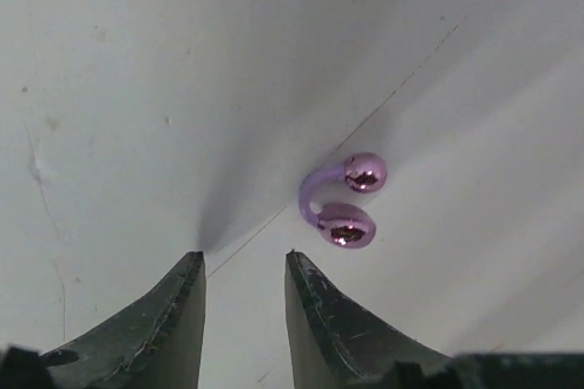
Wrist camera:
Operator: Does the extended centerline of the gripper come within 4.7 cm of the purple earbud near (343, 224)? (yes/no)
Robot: Yes.
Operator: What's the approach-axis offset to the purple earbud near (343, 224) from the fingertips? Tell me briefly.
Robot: About 1.3 cm, forward only.
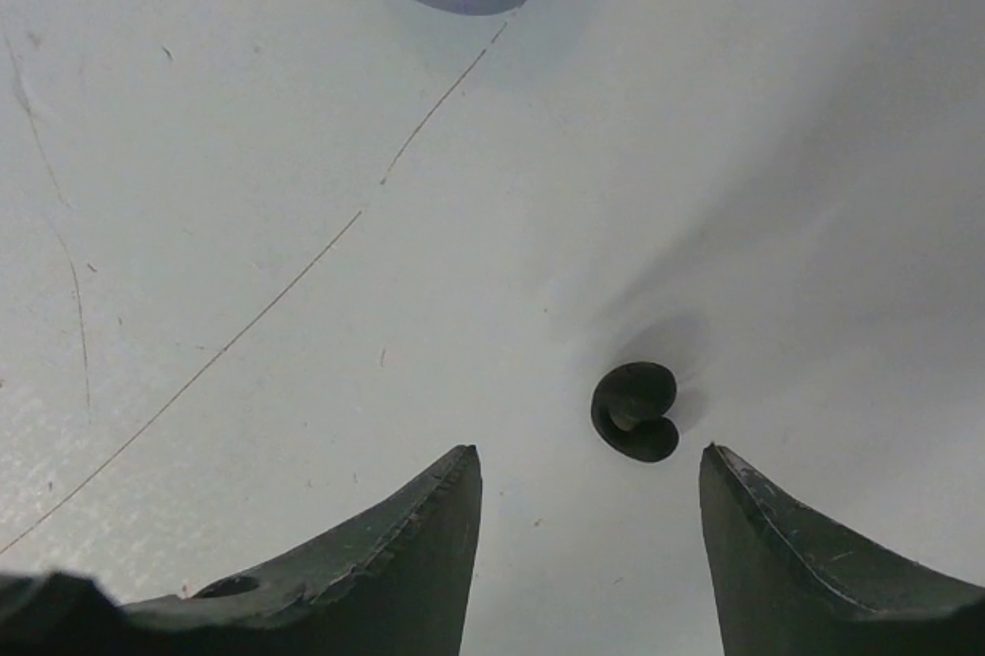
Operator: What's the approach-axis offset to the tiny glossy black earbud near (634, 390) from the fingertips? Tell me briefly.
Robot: About 2.5 cm, forward only.
